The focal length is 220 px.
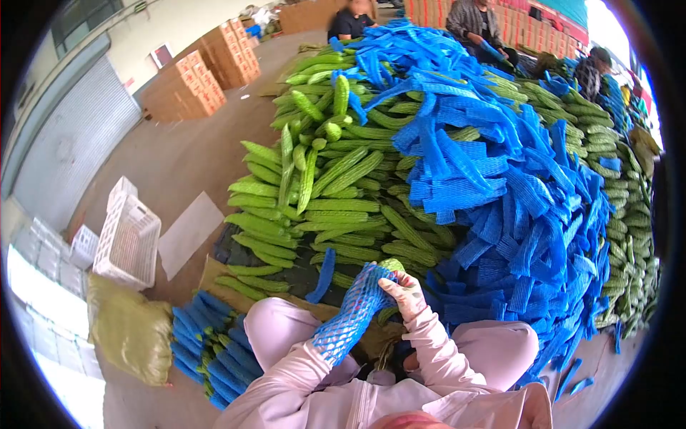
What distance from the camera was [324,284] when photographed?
2.567 feet

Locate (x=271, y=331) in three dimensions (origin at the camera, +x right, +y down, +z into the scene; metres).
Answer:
(-0.126, 0.249, 0.379)

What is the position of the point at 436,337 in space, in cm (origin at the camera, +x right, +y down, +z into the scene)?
(18.9, 24.0, 32.1)

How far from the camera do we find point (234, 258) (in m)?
0.970

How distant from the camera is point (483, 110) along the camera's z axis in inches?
20.25

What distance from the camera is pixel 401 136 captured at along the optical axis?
65.2cm

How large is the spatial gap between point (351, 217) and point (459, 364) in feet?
1.925

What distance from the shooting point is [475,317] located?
46.6 centimetres

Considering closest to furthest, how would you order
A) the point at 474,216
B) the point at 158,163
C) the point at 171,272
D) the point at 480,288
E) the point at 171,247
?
the point at 480,288 → the point at 474,216 → the point at 171,272 → the point at 171,247 → the point at 158,163

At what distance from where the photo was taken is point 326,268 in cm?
81.7

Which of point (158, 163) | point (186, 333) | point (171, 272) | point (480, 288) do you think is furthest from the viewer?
point (158, 163)

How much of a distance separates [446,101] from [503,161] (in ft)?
0.868

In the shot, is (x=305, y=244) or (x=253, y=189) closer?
(x=253, y=189)

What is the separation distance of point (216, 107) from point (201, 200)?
4.784ft

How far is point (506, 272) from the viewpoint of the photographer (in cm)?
42.8

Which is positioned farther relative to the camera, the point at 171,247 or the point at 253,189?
the point at 171,247

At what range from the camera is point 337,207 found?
78.8 cm

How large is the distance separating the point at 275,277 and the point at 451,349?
0.767 metres

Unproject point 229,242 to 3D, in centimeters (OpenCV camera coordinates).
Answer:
(-53.3, 17.7, 102.5)

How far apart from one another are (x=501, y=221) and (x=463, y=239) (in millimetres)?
167

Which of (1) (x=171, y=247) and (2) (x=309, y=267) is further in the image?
(1) (x=171, y=247)

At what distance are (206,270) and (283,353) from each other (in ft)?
2.554

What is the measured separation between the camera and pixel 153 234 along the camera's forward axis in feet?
3.924
